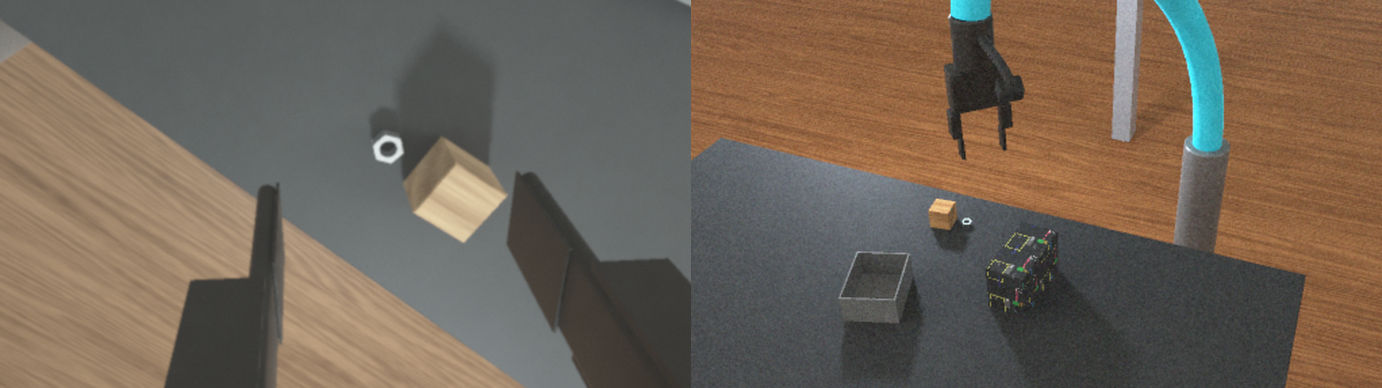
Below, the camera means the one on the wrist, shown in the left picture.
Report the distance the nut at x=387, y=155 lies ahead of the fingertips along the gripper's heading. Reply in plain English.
0.185 metres or so.
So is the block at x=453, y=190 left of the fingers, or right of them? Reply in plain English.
Right!
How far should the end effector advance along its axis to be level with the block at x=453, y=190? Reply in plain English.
About 0.152 metres along the axis.
